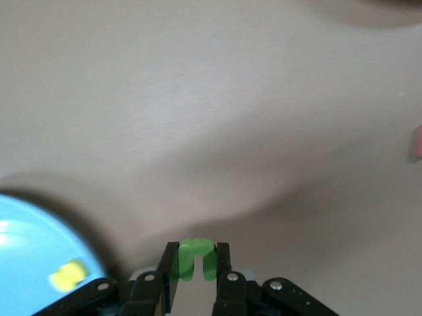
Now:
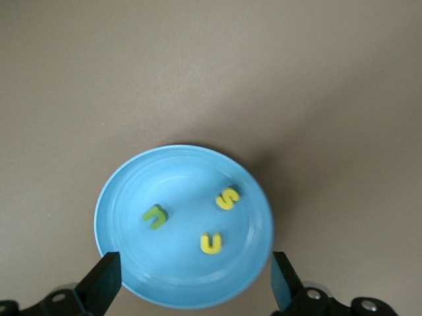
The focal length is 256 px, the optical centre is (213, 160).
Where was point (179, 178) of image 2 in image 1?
[11, 235]
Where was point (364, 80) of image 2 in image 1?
[279, 147]
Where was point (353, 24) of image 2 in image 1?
[269, 68]
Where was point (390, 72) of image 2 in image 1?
[315, 142]
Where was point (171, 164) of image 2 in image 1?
out of view
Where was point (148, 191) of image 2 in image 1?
out of view
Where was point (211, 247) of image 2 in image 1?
out of view
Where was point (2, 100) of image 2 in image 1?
out of view
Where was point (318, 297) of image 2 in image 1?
on the gripper
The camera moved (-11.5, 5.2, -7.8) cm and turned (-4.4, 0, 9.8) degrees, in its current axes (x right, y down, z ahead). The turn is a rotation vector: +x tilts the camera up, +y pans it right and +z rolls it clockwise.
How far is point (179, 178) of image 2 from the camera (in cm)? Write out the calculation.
Same point in image 1: (11, 235)
Lens distortion: small
Without the rotation = (11, 235) rotated by (4.4, 0, -9.8) degrees = (30, 246)
Shift in x = 30 - 179 = -149 px
Pixels from centre = 30 - 213 = -183 px
Depth = (focal length * move right - pixels from centre * move ahead) / shift = (256 * (-11.5) - (-183) * (-7.8)) / (-149) = (-2944 - 1427.4) / (-149) = -4371.4 / (-149) = 29.3 cm
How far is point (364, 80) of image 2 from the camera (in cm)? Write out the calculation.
Same point in image 1: (279, 147)
Lens distortion: small
Without the rotation = (279, 147) rotated by (4.4, 0, -9.8) degrees = (275, 116)
Shift in x = 275 - 364 = -89 px
Pixels from centre = 275 - 213 = 62 px
Depth = (focal length * move right - pixels from centre * move ahead) / shift = (256 * (-11.5) - 62 * (-7.8)) / (-89) = (-2944 - (-483.6)) / (-89) = -2460.4 / (-89) = 27.6 cm
